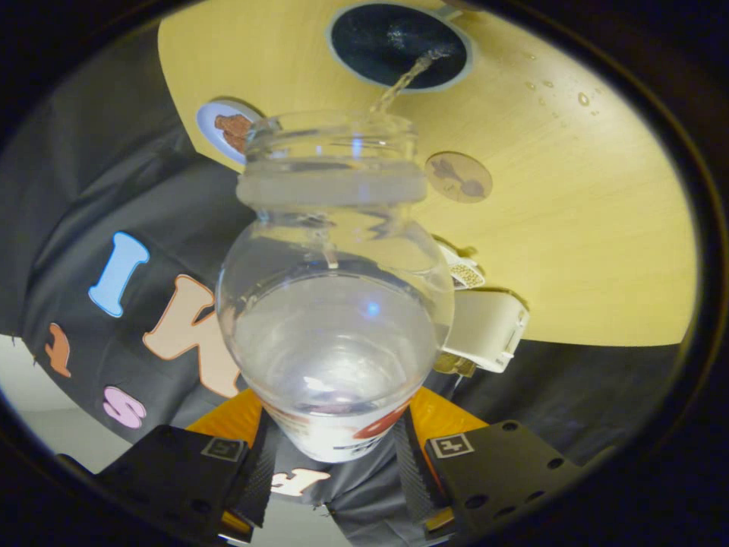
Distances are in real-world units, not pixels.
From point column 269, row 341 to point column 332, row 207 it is 43 mm.
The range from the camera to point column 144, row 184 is 500 mm.
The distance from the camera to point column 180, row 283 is 559 mm.
